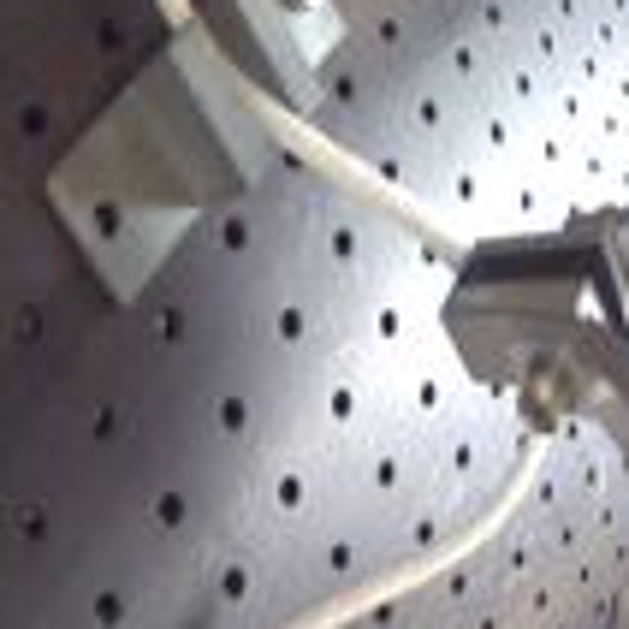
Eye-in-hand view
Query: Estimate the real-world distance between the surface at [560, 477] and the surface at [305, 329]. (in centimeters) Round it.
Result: 14 centimeters.
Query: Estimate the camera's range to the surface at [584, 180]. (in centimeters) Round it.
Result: 25 centimeters.
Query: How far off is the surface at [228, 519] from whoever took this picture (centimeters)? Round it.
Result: 16 centimeters.
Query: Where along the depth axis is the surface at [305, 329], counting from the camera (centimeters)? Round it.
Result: 17 centimeters.
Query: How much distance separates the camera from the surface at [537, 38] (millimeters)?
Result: 233 millimeters.
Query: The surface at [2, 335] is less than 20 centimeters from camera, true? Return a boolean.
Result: True
